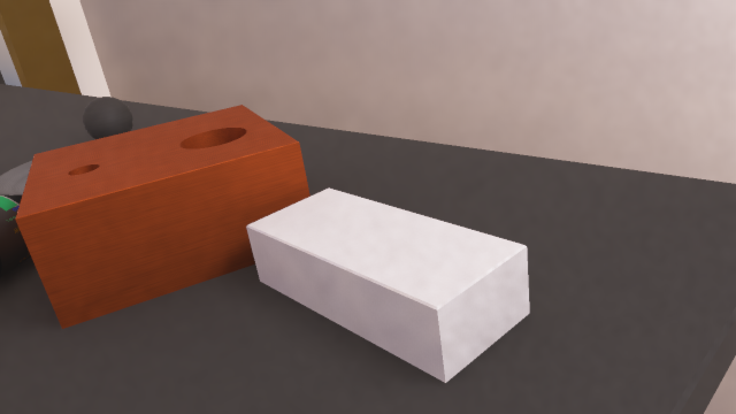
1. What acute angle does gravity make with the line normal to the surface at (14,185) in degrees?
28°.
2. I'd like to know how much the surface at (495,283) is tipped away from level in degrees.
90°.
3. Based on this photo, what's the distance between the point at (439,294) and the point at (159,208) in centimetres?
18.1cm.
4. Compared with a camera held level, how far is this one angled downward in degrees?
23°.
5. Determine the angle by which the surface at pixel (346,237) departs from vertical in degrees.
90°.
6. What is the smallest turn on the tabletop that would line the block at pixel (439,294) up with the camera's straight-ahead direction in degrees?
39°.
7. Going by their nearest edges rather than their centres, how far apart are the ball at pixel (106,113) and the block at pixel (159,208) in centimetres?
27.0cm.
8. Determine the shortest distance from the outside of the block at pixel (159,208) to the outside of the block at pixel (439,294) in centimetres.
1.0cm.
